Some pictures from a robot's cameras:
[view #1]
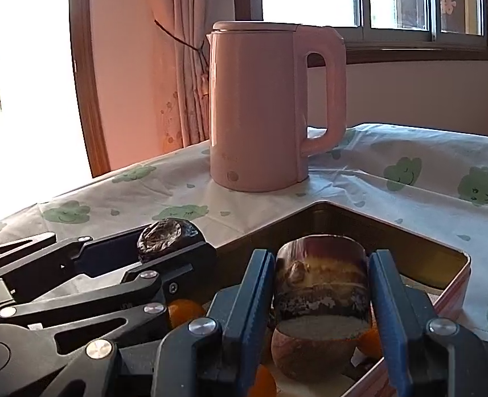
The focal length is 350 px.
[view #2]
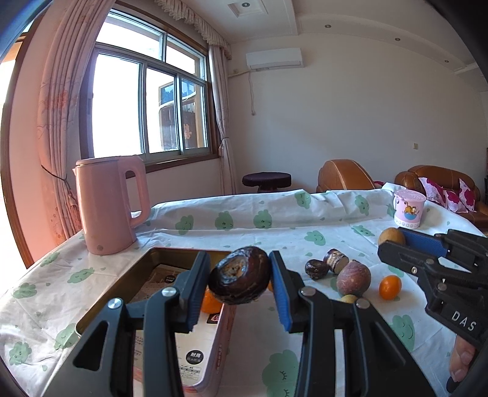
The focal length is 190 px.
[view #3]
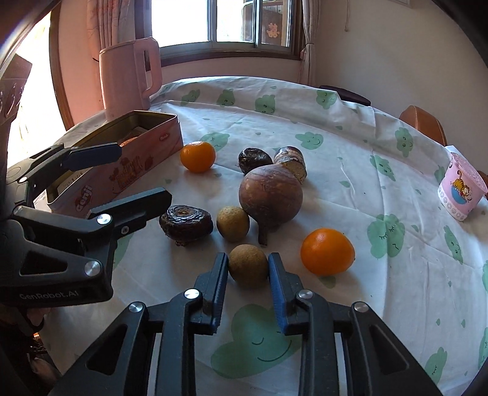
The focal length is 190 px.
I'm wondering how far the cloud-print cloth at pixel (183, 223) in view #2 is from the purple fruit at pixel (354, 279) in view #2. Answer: roughly 385mm
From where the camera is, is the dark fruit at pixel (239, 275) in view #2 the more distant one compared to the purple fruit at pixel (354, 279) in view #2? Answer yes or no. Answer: no
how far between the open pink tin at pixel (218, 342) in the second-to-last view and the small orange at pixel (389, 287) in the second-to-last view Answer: roughly 219mm
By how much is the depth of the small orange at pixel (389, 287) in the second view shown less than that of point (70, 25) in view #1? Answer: 725mm
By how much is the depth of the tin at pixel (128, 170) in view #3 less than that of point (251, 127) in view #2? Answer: 2291mm
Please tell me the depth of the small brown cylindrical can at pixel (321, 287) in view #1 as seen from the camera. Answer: roughly 104mm
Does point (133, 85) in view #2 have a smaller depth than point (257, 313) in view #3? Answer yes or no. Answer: no
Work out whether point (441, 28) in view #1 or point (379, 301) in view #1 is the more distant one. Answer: point (441, 28) in view #1
